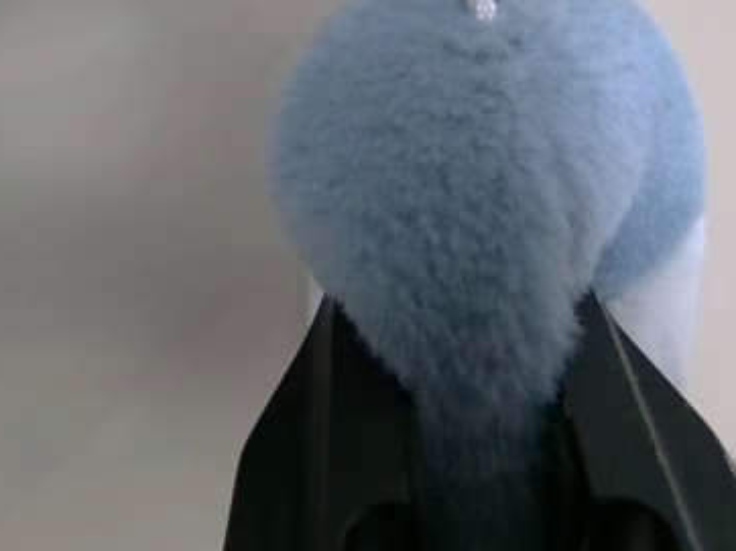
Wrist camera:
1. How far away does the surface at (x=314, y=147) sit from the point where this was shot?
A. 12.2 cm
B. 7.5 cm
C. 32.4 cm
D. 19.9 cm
B.
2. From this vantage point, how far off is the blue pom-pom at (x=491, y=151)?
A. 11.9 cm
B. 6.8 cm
B.
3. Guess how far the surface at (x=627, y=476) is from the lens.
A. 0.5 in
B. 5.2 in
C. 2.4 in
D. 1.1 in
C.
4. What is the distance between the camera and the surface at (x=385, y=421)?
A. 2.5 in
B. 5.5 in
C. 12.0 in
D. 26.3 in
A.
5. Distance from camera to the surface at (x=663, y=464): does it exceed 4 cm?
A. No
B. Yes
B.
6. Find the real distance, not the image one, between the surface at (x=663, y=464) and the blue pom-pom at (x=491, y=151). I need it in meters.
0.029 m.
